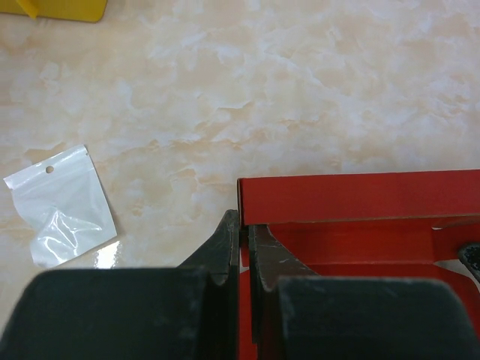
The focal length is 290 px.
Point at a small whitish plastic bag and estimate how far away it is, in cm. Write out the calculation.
Position in the image: (57, 193)
Endpoints: (25, 220), (103, 192)
Apparent size = √((103 - 25)² + (220 - 192)²) = 83 px
True size ≈ 5.8 cm
Distance from the camera = focal length × true size / apparent size = 290 × 5.8 / 83 = 20.3 cm
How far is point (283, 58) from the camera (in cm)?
24.0
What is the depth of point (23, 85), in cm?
23.5
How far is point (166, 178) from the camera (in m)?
0.215
